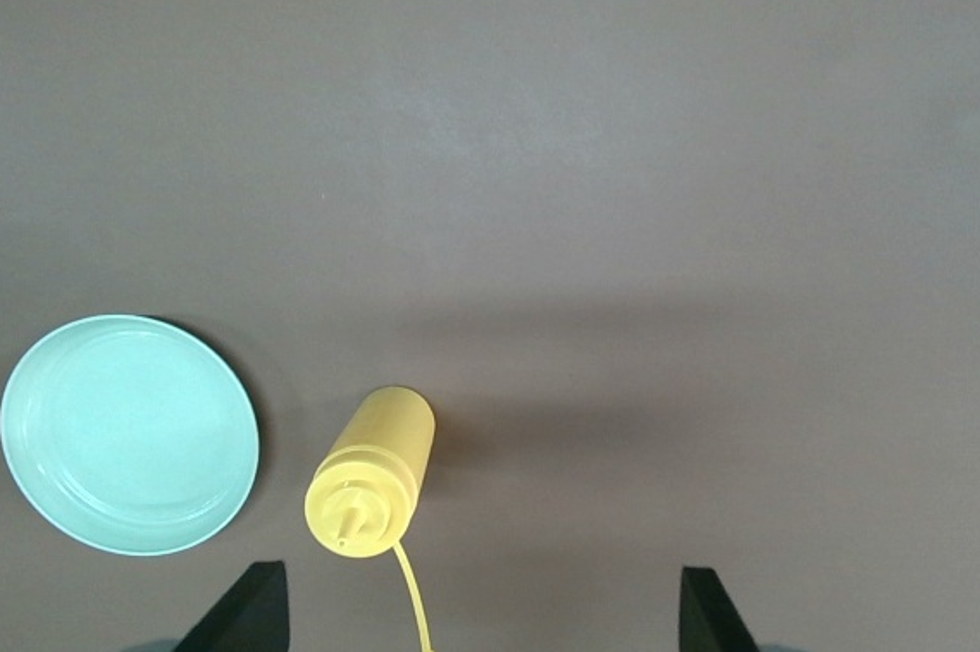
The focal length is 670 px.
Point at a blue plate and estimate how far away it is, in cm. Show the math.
Position in the image: (130, 434)
Opposite edges: (2, 435), (257, 435)
Span in the image = 257 - 2 = 255 px
Physical span ≈ 19.5 cm
Distance = focal length * physical span / span in the image = 670 * 19.5 / 255 = 51.2 cm
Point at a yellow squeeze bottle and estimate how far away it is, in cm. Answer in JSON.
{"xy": [364, 491], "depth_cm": 38.2}
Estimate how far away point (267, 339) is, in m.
0.531
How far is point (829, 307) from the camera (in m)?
0.537
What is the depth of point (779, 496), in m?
0.569
